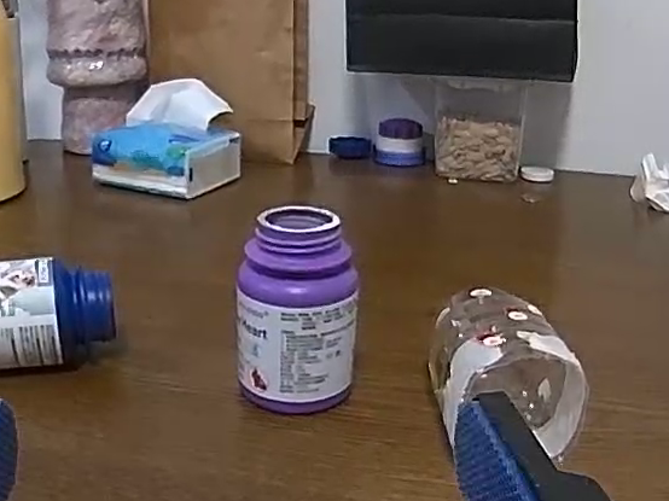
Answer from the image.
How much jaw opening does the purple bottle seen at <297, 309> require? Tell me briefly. Somewhere near 2.4 inches.
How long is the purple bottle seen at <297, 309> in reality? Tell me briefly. About 4.3 inches, I think.
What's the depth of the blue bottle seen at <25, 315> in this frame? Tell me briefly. Roughly 15.7 inches.
